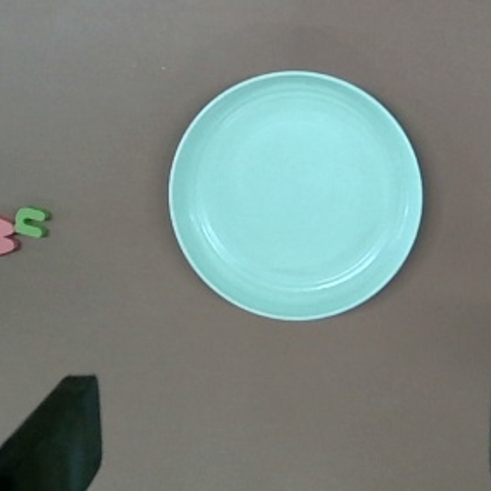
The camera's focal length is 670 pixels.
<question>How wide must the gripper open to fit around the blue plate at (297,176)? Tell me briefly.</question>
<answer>It measures about 19.8 cm.</answer>
